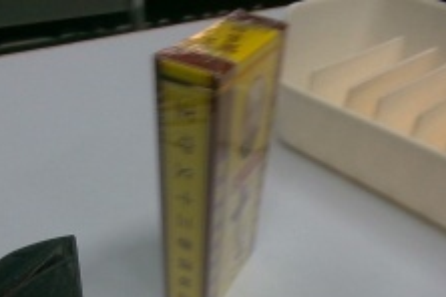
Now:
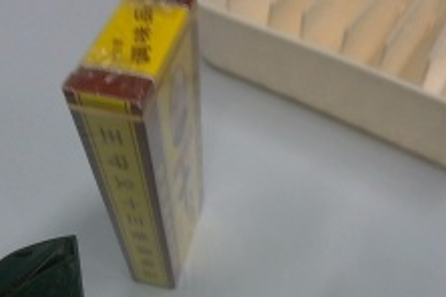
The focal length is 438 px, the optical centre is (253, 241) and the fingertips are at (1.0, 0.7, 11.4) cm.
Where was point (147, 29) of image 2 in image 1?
[240, 35]
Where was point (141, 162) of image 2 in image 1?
[207, 146]
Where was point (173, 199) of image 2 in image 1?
[226, 213]
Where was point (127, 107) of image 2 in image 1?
[207, 77]
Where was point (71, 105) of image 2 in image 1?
[156, 73]
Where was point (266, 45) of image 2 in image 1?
[339, 125]
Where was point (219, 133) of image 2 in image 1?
[280, 199]
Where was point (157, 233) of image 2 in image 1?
[203, 244]
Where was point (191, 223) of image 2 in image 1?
[237, 262]
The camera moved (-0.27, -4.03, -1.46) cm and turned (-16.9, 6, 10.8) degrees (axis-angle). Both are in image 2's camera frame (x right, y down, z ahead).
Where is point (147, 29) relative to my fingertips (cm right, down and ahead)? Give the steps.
Match in image 1: (240, 35)
Lens distortion: small
With the camera's turn undone = (240, 35) rotated by (16.9, -6, -10.8) degrees = (124, -146)
Parallax in y = -146 - 29 = -175 px
Pixels from centre = -146 - 241 = -387 px
Depth = (focal length * move down - pixels from centre * move ahead) / parallax = (438 * (-4.03) - (-387) * (-1.46)) / (-175) = (-1765.14 - 565.02) / (-175) = -2330.16 / (-175) = 13.3 cm
Right of the camera = (x - centre x) * depth / focal length = (147 - 253) * 13.3 / 438 = -3.2 cm
Down from the camera = (y - centre y) * depth / focal length = (29 - 241) * 13.3 / 438 = -6.4 cm
Offset = (right, down, depth) - fingertips = (-3.2, -6.4, 13.3) - (1.0, 0.7, 11.4) = (-4.2, -7.1, 1.9) cm
If I closed now, would that point be between the fingertips? no
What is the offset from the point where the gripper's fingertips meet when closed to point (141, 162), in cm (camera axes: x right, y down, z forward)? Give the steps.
Match in image 1: (207, 146)
Lens distortion: small
With the camera's turn undone = (207, 146) rotated by (16.9, -6, -10.8) degrees = (119, 11)
Parallax in y = 11 - 162 = -151 px
Pixels from centre = 11 - 241 = -230 px
Depth = (focal length * move down - pixels from centre * move ahead) / parallax = (438 * (-4.03) - (-230) * (-1.46)) / (-151) = (-1765.14 - 335.8) / (-151) = -2100.94 / (-151) = 13.9 cm
Right of the camera = (x - centre x) * depth / focal length = (141 - 253) * 13.9 / 438 = -3.6 cm
Down from the camera = (y - centre y) * depth / focal length = (162 - 241) * 13.9 / 438 = -2.5 cm
Offset = (right, down, depth) - fingertips = (-3.6, -2.5, 13.9) - (1.0, 0.7, 11.4) = (-4.6, -3.2, 2.5) cm
If I closed now, would that point be between the fingertips? no
